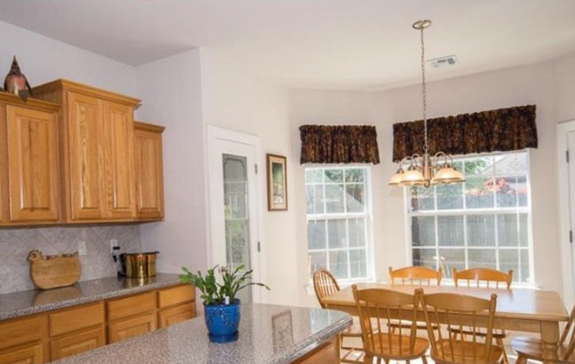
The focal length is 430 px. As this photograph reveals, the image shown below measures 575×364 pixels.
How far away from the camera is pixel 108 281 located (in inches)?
127

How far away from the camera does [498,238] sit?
461 cm

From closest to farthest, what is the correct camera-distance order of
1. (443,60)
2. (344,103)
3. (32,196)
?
(32,196) < (443,60) < (344,103)

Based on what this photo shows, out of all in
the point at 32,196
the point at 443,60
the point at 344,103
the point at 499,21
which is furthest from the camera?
the point at 344,103

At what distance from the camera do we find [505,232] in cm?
458

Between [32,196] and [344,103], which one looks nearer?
[32,196]

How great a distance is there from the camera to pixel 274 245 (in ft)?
14.2

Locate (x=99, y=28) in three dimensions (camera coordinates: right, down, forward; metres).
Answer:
(-1.36, -1.11, 3.07)

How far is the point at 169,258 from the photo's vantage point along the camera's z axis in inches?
141

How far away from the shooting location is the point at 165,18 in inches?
117

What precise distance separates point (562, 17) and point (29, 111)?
3858mm

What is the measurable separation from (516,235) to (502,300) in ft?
5.81

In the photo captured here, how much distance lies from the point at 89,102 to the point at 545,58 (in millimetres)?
4127

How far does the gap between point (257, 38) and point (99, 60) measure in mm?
1373

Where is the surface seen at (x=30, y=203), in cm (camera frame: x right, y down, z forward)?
(-166, 14, 264)

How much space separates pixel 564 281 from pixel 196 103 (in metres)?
3.80

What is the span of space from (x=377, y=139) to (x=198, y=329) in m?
3.73

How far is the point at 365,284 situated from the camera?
12.6 feet

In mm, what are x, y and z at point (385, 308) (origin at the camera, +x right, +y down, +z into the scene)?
(681, 884, 3009)

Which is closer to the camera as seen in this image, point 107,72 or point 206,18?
point 206,18

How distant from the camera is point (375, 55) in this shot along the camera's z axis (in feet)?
13.0

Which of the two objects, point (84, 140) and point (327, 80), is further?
point (327, 80)

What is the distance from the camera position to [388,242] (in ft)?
16.5
